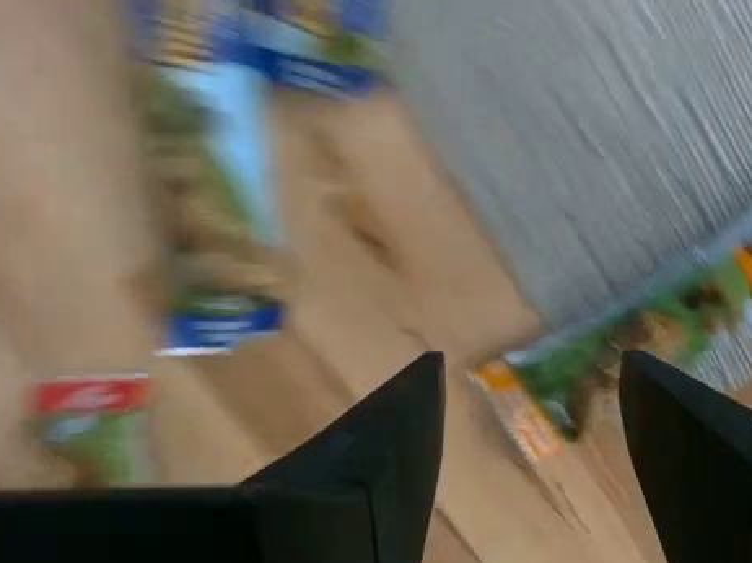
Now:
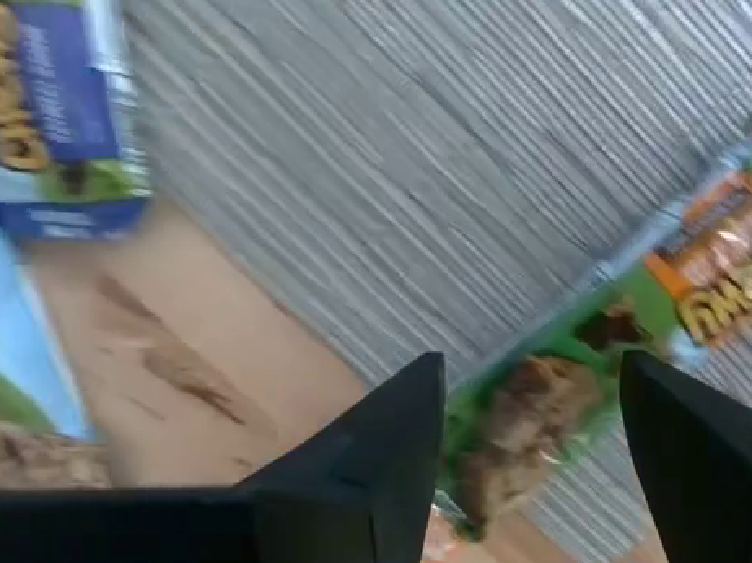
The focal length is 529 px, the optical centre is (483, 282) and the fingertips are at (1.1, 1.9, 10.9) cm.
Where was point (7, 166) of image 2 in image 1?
[287, 22]
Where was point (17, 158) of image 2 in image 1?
[297, 17]
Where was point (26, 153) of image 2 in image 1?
[306, 14]
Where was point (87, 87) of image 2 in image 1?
out of view
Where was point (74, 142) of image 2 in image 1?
[346, 15]
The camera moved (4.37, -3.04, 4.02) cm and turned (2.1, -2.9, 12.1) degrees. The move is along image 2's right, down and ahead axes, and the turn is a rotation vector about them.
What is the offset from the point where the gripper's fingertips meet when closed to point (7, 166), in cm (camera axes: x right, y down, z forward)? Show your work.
In image 1: (287, 22)
Lens distortion: small
Corrected for the turn = (287, 22) rotated by (-2.1, 2.9, -12.1) degrees = (273, 92)
Shift in x = 273 - 7 = 266 px
Pixels from centre = 273 - 483 = -210 px
Depth = (focal length · move right - pixels from centre · move ahead) / shift = (529 · 4.37 - (-210) · 4.02) / 266 = (2311.73 - (-844.2)) / 266 = 3155.93 / 266 = 11.9 cm
Right of the camera ≈ -10.9 cm
Down from the camera ≈ -2.6 cm
Offset = (right, down, depth) - fingertips = (-10.9, -2.6, 11.9) - (1.1, 1.9, 10.9) = (-12.0, -4.5, 1.0) cm
Between the fingers? no
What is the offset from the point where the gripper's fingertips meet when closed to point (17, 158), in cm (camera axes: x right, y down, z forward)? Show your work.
In image 1: (297, 17)
Lens distortion: small
Corrected for the turn = (297, 17) rotated by (-2.1, 2.9, -12.1) degrees = (282, 86)
Shift in x = 282 - 17 = 265 px
Pixels from centre = 282 - 483 = -201 px
Depth = (focal length · move right - pixels from centre · move ahead) / shift = (529 · 4.37 - (-201) · 4.02) / 265 = (2311.73 - (-808.02)) / 265 = 3119.75 / 265 = 11.8 cm
Right of the camera ≈ -10.6 cm
Down from the camera ≈ -2.8 cm
Offset = (right, down, depth) - fingertips = (-10.6, -2.8, 11.8) - (1.1, 1.9, 10.9) = (-11.7, -4.7, 0.9) cm
Between the fingers? no
